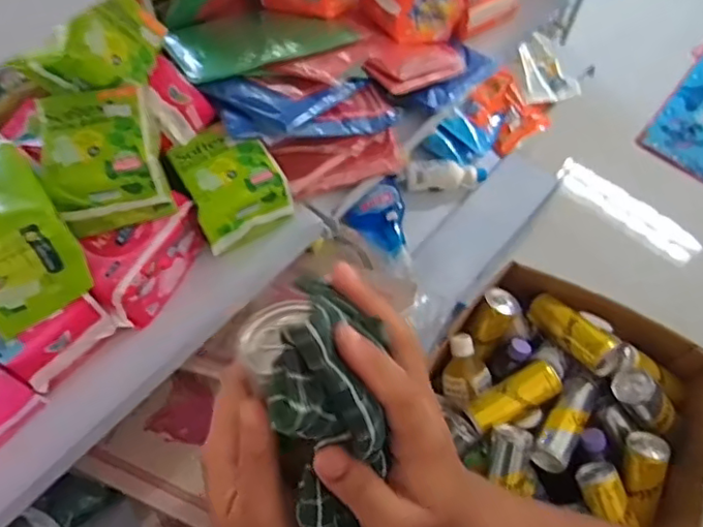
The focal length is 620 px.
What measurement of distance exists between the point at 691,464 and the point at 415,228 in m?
0.596

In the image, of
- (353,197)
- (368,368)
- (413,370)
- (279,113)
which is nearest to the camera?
(368,368)

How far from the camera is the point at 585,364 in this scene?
0.850 m

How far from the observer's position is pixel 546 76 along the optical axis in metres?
1.269

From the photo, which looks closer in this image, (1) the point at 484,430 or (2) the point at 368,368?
(2) the point at 368,368

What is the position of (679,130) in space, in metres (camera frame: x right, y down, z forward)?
(0.962, -0.390, 1.814)

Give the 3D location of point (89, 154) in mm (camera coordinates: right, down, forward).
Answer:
(-217, -90, 512)

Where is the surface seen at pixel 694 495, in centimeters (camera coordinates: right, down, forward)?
(43.2, 29.2, 77.9)

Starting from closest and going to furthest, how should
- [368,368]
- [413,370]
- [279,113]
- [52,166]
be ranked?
[368,368] < [413,370] < [52,166] < [279,113]

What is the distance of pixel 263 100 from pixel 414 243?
1.967 ft

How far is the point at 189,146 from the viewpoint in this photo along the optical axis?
0.622m

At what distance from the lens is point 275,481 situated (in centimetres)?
30.8

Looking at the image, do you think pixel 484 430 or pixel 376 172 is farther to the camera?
pixel 484 430

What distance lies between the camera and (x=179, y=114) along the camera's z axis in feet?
2.033

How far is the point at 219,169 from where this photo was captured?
60.7 centimetres

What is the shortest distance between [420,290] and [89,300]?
0.582 m

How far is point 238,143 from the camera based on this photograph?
2.037ft

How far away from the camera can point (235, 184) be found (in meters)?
0.599

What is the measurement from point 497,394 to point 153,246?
0.496 metres

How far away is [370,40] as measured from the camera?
71.6 cm

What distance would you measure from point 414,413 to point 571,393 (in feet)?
2.146

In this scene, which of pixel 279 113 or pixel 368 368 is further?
pixel 279 113

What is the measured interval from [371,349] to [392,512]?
0.081m
